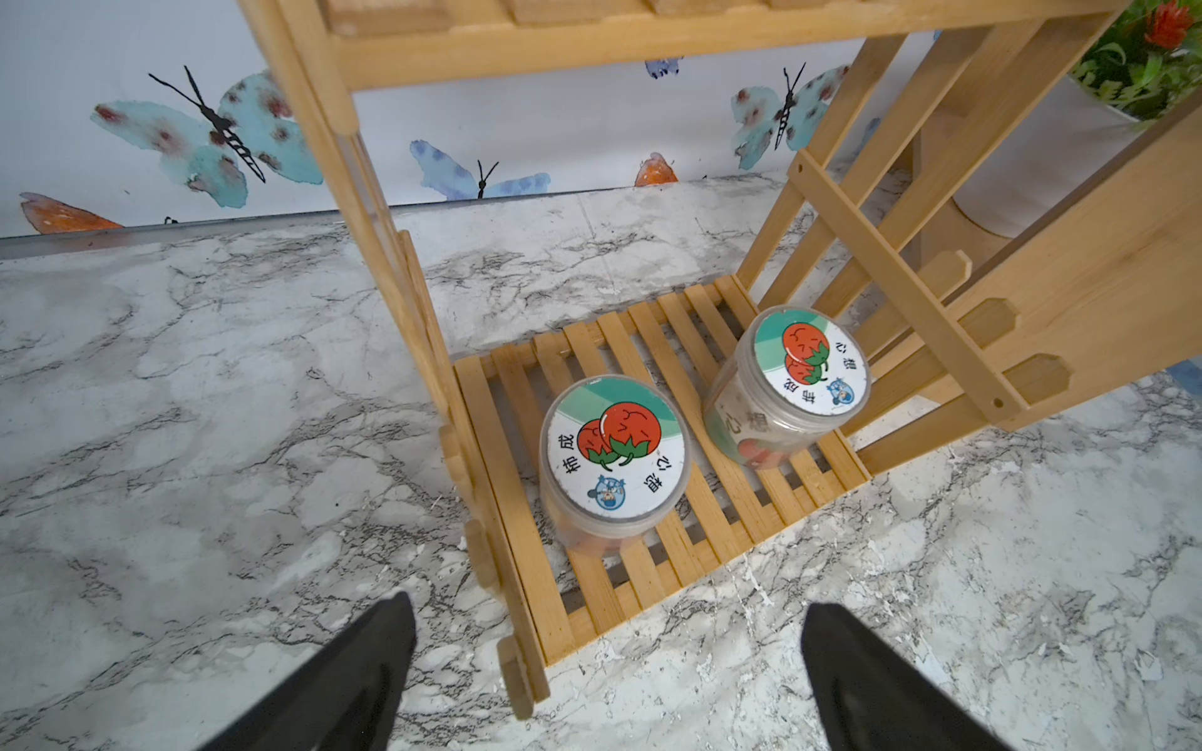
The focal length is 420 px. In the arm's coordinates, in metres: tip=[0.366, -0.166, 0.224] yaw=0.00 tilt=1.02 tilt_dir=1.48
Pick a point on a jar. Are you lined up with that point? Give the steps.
Jar: at (791, 387)
Where the gripper would land if lowered straight down: (560, 641)
Gap right in the image ≈ 0.128 m
Gap up in the image ≈ 0.125 m
Image right, in the arm's axes = (cos(yaw), sin(yaw)) = (cos(0.00), sin(0.00)) = (1.000, 0.000)
Image up, in the arm's axes = (-sin(yaw), cos(yaw)) = (0.000, 1.000)
Move = gap right × image right + gap up × image up = 0.128 × (1.000, 0.000) + 0.125 × (0.000, 1.000) = (0.128, 0.125) m
New position = tip + move = (0.366, -0.166) + (0.128, 0.125) = (0.494, -0.041) m
Distance to move = √(0.128² + 0.125²) = 0.179 m
Lined up (within 0.02 m)? 0.179 ≥ 0.02, so no
